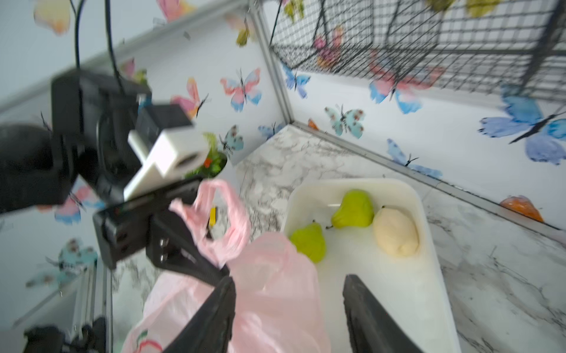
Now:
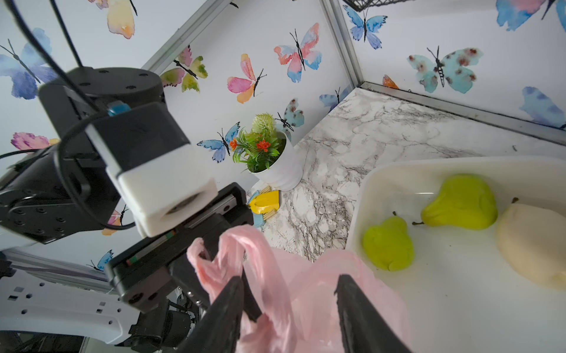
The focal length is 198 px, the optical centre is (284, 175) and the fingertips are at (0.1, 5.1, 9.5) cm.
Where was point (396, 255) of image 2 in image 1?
[313, 249]
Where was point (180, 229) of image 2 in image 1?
[160, 195]
